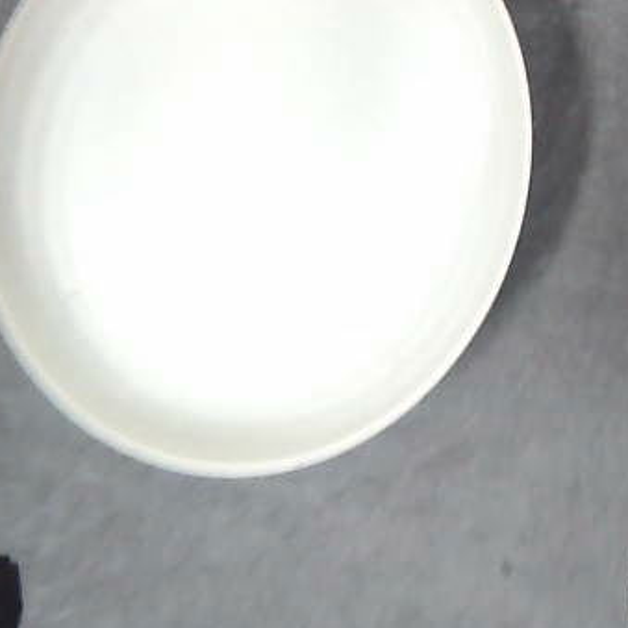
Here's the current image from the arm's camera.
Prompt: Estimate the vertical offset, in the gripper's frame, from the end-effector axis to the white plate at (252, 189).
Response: Go 26 mm up.

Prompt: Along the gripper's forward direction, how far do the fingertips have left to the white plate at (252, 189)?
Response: The white plate at (252, 189): 208 mm.

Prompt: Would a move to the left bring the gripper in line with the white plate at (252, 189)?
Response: yes

